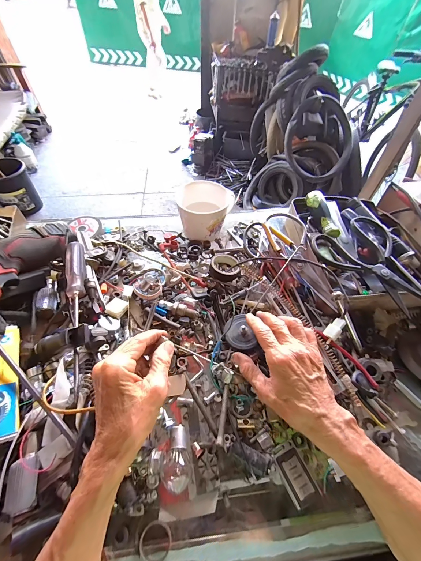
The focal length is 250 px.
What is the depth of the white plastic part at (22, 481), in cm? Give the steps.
Edges: (27, 454), (18, 515)
Real size ≈ 6.4 cm
Size in the image = √((27 − 18)² + (515 − 454)²) = 62 px
Distance = focal length × real size ÷ size in the image = 250 × 6.4 ÷ 62 = 25.8 cm
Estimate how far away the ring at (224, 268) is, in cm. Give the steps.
Edges: (209, 269), (240, 269)
Real size ≈ 5.4 cm
Size in the image = 240 − 209 = 31 px
Distance = focal length × real size ÷ size in the image = 250 × 5.4 ÷ 31 = 43.5 cm
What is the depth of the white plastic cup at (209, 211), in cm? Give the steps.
Edges: (204, 180), (204, 242)
Real size ≈ 11.9 cm
Size in the image = 242 − 180 = 62 px
Distance = focal length × real size ÷ size in the image = 250 × 11.9 ÷ 62 = 48.0 cm
